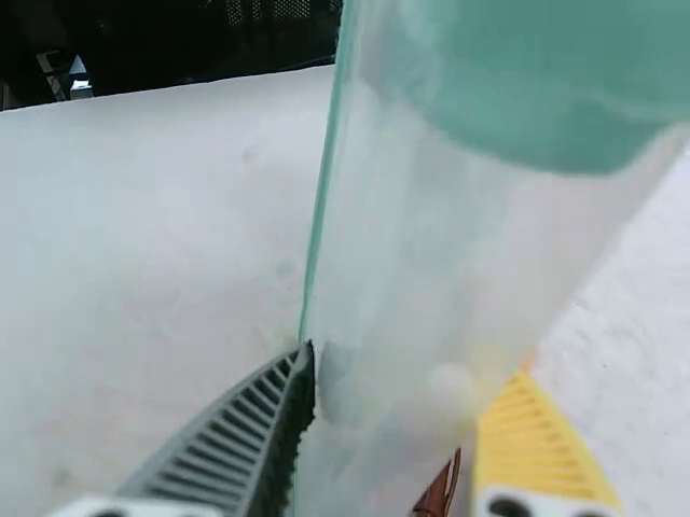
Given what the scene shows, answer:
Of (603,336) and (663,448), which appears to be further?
(603,336)

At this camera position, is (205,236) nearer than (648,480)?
No

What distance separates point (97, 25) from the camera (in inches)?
20.46

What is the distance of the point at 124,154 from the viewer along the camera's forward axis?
0.369 meters

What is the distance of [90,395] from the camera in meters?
0.241

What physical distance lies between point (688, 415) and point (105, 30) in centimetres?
60.6

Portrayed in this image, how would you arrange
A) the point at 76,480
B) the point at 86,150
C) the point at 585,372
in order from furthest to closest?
1. the point at 86,150
2. the point at 585,372
3. the point at 76,480

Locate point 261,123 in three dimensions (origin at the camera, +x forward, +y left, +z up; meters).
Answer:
(0.401, 0.070, 0.110)

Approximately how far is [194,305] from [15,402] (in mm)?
95

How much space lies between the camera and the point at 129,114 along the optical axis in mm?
405

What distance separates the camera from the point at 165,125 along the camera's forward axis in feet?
1.298

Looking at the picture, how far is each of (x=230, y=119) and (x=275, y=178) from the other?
3.42 inches

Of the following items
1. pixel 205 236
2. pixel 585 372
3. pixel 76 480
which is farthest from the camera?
pixel 205 236

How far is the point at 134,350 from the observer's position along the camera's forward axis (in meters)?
0.258

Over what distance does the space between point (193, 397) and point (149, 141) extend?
227 mm

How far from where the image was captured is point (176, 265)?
298 millimetres

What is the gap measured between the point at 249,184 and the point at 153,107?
13.5cm

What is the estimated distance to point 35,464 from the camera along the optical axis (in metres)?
0.218

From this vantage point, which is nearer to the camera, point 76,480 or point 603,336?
point 76,480

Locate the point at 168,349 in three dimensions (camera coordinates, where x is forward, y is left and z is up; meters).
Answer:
(0.259, 0.094, -0.049)

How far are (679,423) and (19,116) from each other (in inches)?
19.65

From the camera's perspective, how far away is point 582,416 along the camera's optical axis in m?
0.238

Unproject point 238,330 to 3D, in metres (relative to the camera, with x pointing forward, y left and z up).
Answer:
(0.268, 0.059, -0.040)
